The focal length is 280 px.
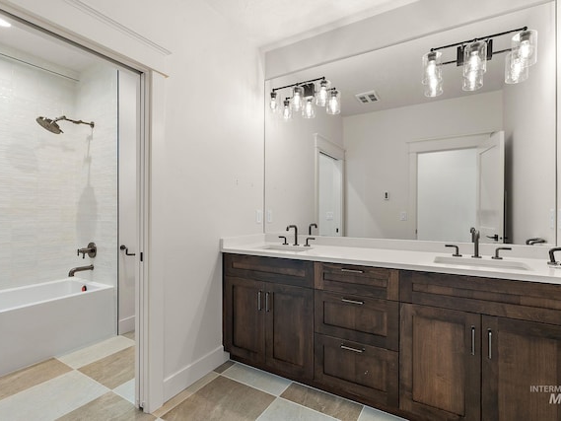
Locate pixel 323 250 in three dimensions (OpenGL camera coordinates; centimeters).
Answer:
(34, -31, -217)

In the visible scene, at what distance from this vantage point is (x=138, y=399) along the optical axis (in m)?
1.69

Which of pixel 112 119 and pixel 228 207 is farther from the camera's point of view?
pixel 112 119

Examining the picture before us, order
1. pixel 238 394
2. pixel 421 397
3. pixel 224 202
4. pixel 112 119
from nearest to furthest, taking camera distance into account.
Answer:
pixel 421 397 → pixel 238 394 → pixel 224 202 → pixel 112 119

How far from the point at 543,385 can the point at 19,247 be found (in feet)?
12.8

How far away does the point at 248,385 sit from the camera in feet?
6.26

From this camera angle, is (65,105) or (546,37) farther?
(65,105)

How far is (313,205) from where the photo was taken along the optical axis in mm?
2578

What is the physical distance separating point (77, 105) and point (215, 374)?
10.1 ft

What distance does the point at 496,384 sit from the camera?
1300 millimetres

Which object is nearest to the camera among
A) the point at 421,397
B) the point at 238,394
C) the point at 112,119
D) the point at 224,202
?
the point at 421,397

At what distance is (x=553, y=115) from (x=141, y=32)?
2.42 meters

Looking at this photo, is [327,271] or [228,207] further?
[228,207]

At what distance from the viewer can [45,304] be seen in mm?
2260

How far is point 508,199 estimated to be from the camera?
71.8 inches

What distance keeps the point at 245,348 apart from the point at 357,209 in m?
1.39

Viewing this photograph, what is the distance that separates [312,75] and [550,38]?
158 centimetres

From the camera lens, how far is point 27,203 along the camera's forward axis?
275cm

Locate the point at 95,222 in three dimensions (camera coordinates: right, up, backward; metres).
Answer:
(-1.90, -0.12, -2.94)

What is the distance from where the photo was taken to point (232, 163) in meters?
2.31

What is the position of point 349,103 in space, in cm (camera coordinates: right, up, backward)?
(59, 91, -238)

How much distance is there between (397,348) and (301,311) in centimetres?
61

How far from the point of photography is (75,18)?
1311 mm
